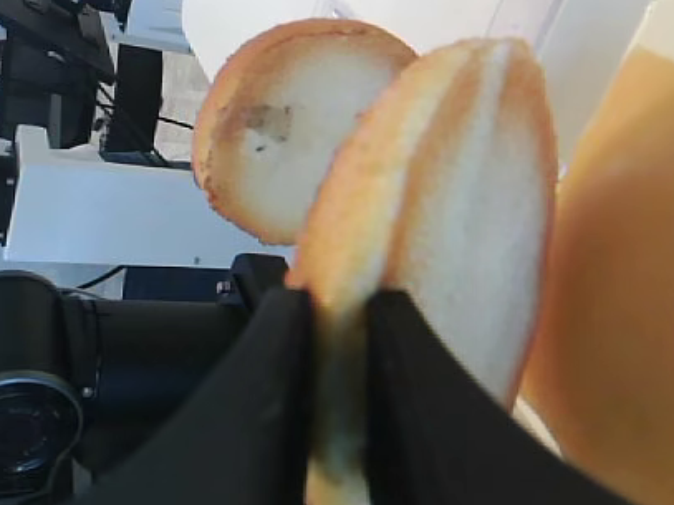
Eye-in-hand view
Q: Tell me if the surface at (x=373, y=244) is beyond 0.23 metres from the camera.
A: No.
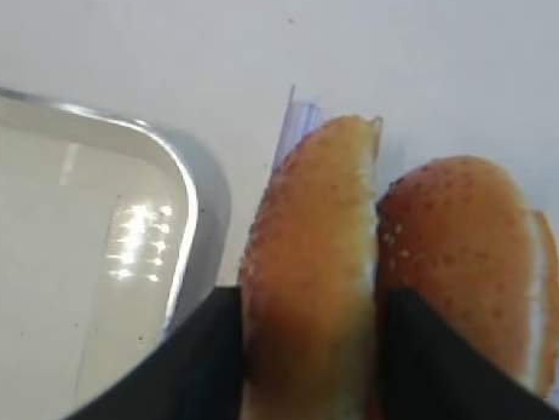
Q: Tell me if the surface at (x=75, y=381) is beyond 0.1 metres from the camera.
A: Yes.
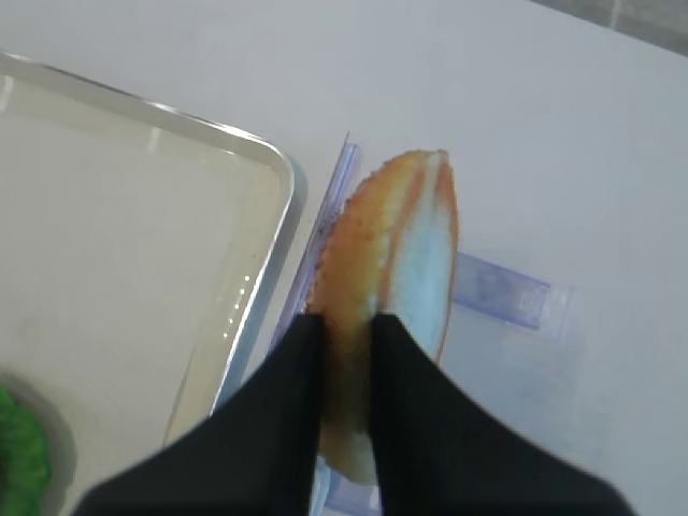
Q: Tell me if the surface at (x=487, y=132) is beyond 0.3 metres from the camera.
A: Yes.
